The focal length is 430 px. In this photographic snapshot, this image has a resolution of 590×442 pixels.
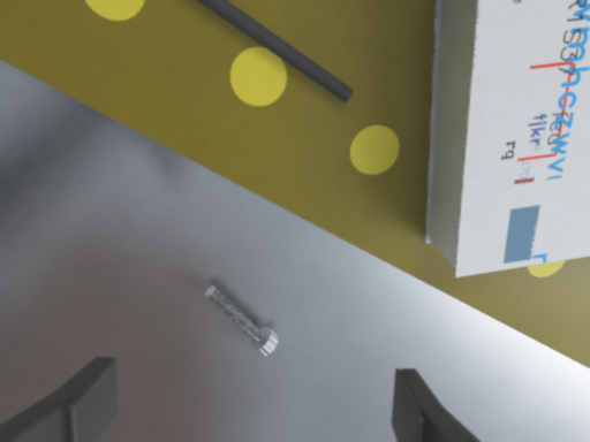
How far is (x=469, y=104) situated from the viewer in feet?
0.512

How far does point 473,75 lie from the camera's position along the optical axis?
0.498 feet

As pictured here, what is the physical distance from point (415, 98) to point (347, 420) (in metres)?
0.196

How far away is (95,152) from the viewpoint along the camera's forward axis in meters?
0.179

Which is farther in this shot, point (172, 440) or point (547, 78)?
point (172, 440)

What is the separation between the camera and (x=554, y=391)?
0.931 feet

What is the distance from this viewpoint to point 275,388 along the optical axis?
0.249 metres

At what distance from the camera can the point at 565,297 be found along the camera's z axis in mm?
246

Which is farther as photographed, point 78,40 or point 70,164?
point 70,164

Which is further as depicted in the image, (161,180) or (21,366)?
(21,366)

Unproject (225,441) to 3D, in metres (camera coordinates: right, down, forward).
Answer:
(-0.042, 0.133, 0.261)

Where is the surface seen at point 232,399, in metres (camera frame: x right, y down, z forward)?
(-0.036, 0.103, 0.248)

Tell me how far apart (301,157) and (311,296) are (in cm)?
7.6

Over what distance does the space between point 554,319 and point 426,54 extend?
0.577ft

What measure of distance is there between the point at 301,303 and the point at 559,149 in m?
0.135

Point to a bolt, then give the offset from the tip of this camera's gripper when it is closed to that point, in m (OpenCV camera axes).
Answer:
(259, 337), offset (-0.007, 0.013, 0.101)

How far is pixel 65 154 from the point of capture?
0.178 meters

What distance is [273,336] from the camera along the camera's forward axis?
222mm
